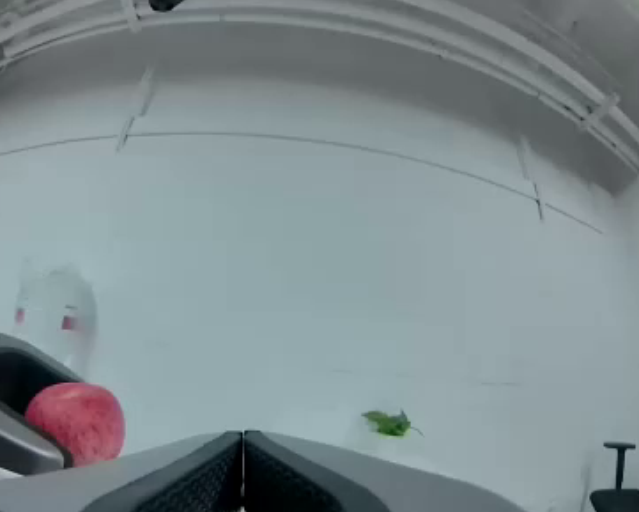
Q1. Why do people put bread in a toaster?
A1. They do it to make the bread warm, brown and crisp.

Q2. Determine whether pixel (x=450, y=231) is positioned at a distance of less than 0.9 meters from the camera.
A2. Nope.

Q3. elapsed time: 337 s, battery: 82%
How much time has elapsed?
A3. The elapsed time is 337 seconds.

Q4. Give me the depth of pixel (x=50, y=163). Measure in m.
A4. 1.10

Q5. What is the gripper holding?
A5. The dark jaws at the bottom centre look closed, and nothing can be seen held between them.

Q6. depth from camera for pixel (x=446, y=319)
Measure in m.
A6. 1.19

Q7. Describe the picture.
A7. A wide-angle view from a gripper shows a mostly white scene with a red, apple-like fruit at the lower left, a pale bottle-like object behind it, some green leaves near the bottom, and white rails along the top.

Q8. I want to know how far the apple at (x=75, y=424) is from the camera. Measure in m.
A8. 0.10

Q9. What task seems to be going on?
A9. The task isn't clear from this one image, but it may involve handling the red fruit at the lower left.

